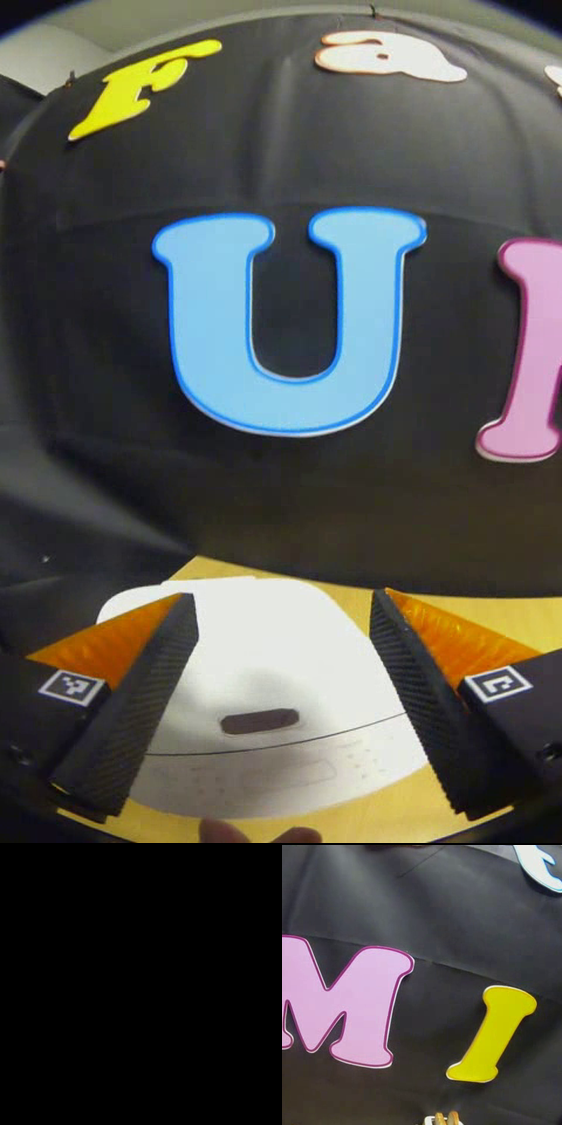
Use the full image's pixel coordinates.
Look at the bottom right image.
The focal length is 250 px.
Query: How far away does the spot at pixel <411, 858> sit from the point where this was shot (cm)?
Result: Roughly 55.3 cm
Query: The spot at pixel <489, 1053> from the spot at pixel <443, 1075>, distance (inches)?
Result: Roughly 5.4 in
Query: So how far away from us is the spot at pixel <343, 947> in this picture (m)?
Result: Roughly 0.507 m
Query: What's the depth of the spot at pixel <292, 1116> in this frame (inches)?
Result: Roughly 20.6 in
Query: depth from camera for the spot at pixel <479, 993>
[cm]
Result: Roughly 56.8 cm
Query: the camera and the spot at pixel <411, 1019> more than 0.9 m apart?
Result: No
